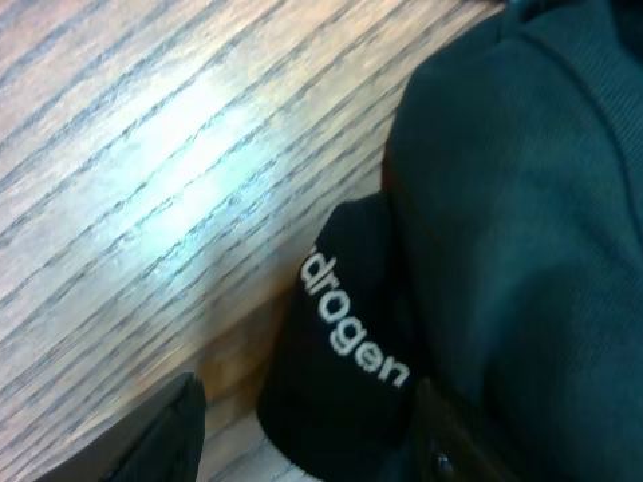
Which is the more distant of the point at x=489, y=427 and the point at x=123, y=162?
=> the point at x=123, y=162
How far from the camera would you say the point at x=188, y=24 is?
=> 4.5 inches
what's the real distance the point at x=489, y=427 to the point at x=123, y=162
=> 4.0 inches
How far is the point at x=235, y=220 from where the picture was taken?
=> 4.5 inches
